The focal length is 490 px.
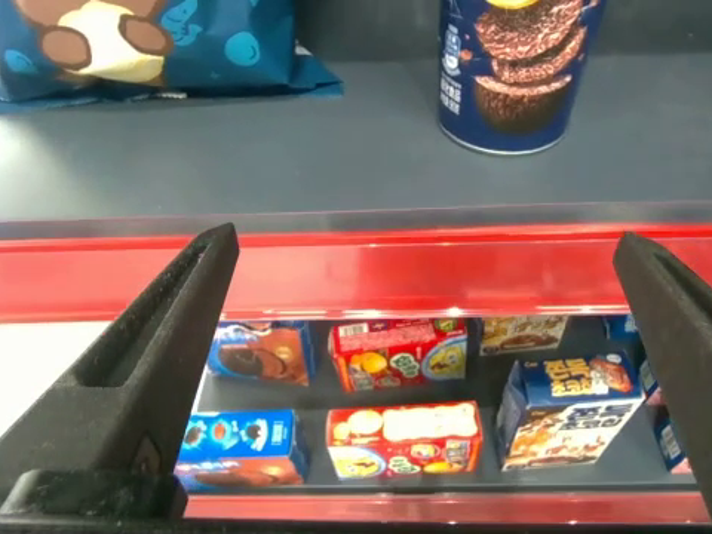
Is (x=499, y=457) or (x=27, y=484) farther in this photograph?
(x=499, y=457)

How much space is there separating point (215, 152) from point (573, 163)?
173mm

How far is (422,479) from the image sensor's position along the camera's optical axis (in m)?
0.505

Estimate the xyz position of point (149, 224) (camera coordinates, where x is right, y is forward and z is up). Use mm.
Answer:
(-89, 214, 18)

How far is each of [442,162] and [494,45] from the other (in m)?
0.055

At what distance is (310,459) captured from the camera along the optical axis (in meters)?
0.531

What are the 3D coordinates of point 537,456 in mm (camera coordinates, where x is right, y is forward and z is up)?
(183, 473, -190)

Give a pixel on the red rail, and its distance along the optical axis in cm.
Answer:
(387, 275), 21.2 cm

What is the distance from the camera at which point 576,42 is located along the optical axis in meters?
0.188

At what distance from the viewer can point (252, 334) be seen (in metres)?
0.557

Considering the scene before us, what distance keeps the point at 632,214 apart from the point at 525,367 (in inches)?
9.96

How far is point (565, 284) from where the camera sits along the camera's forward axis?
0.677ft

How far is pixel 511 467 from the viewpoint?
1.627ft

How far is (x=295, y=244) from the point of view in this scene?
209mm

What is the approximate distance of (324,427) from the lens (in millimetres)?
555

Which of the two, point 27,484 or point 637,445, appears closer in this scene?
point 27,484

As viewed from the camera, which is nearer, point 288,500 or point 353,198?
point 353,198

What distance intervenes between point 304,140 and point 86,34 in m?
0.115
